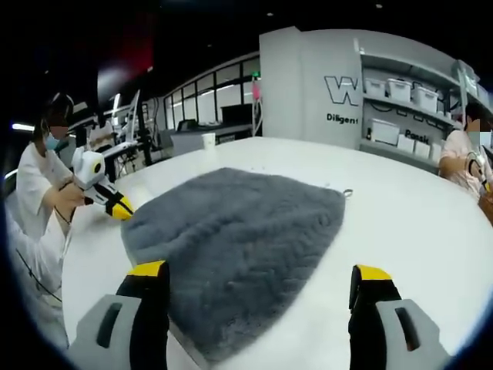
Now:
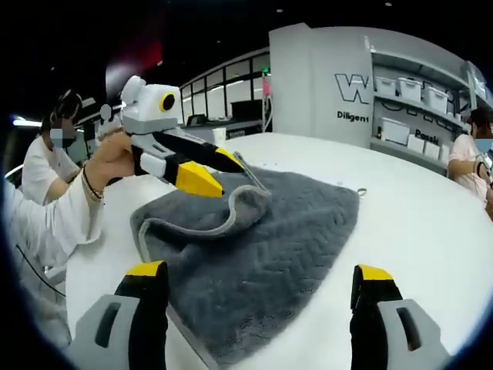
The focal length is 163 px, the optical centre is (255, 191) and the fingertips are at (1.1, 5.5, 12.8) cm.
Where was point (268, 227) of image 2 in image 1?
[254, 229]
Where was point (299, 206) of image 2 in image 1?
[284, 208]
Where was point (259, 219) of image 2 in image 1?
[245, 221]
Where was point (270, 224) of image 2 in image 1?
[256, 226]
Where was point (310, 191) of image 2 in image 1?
[296, 193]
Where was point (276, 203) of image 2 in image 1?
[261, 206]
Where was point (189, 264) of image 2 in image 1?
[177, 265]
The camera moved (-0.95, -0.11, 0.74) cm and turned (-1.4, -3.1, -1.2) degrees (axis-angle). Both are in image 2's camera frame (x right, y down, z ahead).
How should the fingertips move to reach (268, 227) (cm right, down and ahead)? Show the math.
In image 1: (254, 229)
Lens distortion: small
Without the rotation = (254, 229) rotated by (1.4, 3.1, 1.2) degrees = (262, 225)
Disparity in x = 262 − 268 = -6 px, too small to triangulate
Estimated depth ≈ 22.3 cm
Right of the camera = (x − centre x) × depth ÷ focal length = (268 − 255) × 22.3 ÷ 163 = 1.8 cm
Down from the camera = (y − centre y) × depth ÷ focal length = (227 − 191) × 22.3 ÷ 163 = 4.9 cm
From the fingertips = (right, down, depth) − fingertips = (1.8, 4.9, 22.3) − (1.1, 5.5, 12.8) = (0.7, -0.6, 9.5) cm
Would closing now pinch that exact spot? no
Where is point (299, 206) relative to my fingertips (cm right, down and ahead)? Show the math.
In image 1: (284, 208)
Lens distortion: small
Without the rotation = (284, 208) rotated by (1.4, 3.1, 1.2) degrees = (293, 205)
Disparity in x = 293 − 299 = -6 px, too small to triangulate
Estimated depth ≈ 26.4 cm
Right of the camera ≈ 7.3 cm
Down from the camera ≈ 2.4 cm
From the fingertips = (right, down, depth) − fingertips = (7.3, 2.4, 26.4) − (1.1, 5.5, 12.8) = (6.2, -3.1, 13.6) cm
Would closing now pinch that exact spot? no
